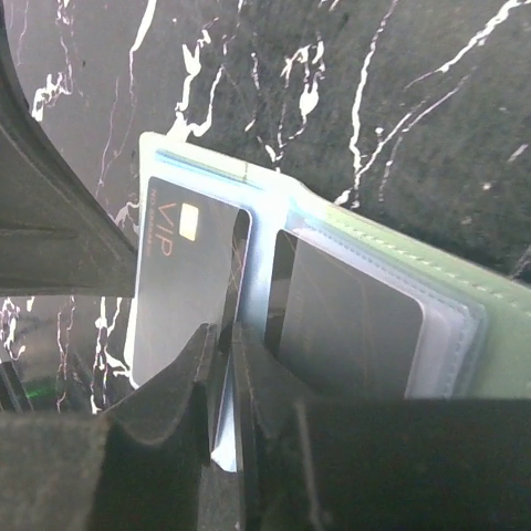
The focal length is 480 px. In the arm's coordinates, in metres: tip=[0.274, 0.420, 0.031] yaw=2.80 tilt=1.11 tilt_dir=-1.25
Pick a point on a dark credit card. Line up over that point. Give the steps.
Dark credit card: pixel (344, 321)
Where the gripper would land: (254, 326)
Gap right in the image ≈ 0.043 m
Gap up in the image ≈ 0.009 m
Image right, in the arm's axes = (cos(yaw), sin(yaw)) = (cos(2.80), sin(2.80)) = (-0.942, 0.335)
Image up, in the arm's axes = (-sin(yaw), cos(yaw)) = (-0.335, -0.942)
Move = gap right × image right + gap up × image up = 0.043 × (-0.942, 0.335) + 0.009 × (-0.335, -0.942) = (-0.044, 0.006) m
Target = tip + move = (0.274, 0.420) + (-0.044, 0.006) = (0.230, 0.426) m
Length of the move = √((-0.044)² + 0.006²) = 0.044 m
Lined up before the move (within 0.02 m)? 0.044 ≥ 0.02, so no
